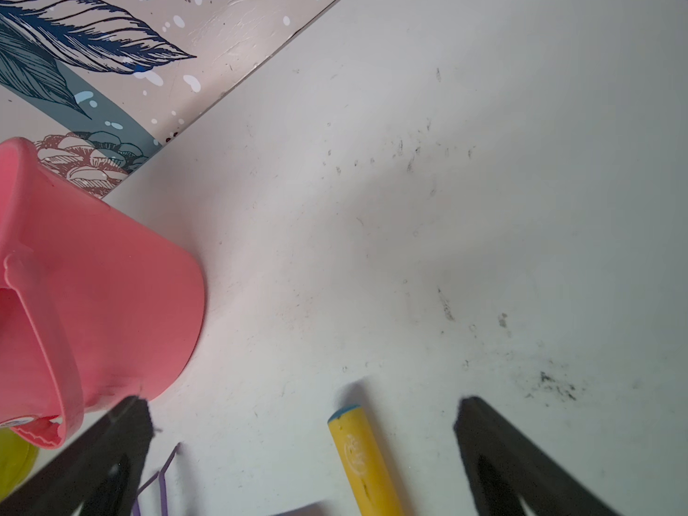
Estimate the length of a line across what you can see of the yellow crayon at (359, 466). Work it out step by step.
Real size ~ 2.4 cm
Edges: (345, 472), (382, 458)
Size in pixels = sqrt((382 - 345)**2 + (472 - 458)**2) = 40 px
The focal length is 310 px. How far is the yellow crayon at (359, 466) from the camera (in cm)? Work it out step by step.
Distance from the camera = focal length * real size / size in pixels = 310 * 2.4 / 40 = 18.6 cm
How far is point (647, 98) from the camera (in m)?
0.200
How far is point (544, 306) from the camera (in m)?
0.190
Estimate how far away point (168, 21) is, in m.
0.426
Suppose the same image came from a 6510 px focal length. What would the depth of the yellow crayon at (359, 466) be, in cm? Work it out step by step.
Distance from the camera = focal length * real size / size in pixels = 6510 * 2.4 / 40 = 390.6 cm
